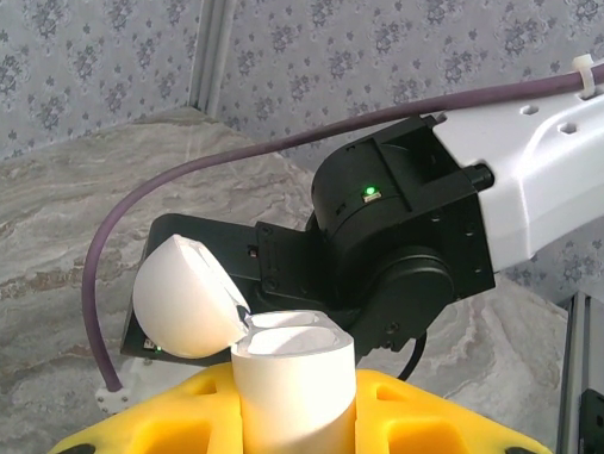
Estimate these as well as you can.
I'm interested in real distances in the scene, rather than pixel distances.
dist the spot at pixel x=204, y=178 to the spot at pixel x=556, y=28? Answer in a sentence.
The spot at pixel x=556, y=28 lies at a distance from the spot at pixel x=204, y=178 of about 0.512 m.
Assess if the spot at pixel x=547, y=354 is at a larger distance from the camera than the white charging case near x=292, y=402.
Yes.
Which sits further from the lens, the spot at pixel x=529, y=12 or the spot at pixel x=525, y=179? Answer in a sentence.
From the camera's viewpoint, the farther of the spot at pixel x=525, y=179 and the spot at pixel x=529, y=12 is the spot at pixel x=529, y=12.
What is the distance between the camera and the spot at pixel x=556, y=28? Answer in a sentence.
The camera is separated from the spot at pixel x=556, y=28 by 0.602 m.
